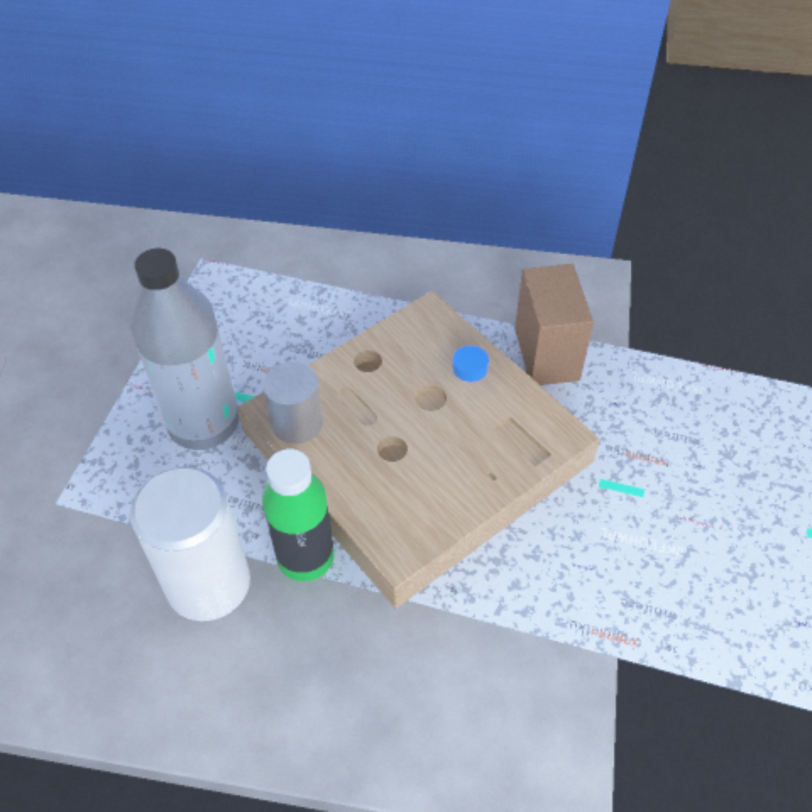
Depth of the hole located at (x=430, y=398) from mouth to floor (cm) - 0.7 cm
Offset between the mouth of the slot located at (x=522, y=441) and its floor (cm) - 0.5 cm
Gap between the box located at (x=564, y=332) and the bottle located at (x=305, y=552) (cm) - 23.3 cm
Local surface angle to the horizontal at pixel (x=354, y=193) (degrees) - 90 degrees
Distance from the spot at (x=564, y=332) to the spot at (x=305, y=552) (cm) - 28.5 cm
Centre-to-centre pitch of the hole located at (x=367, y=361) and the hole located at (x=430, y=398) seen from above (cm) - 6.8 cm
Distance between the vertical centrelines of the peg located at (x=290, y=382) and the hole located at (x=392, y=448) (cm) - 8.4 cm
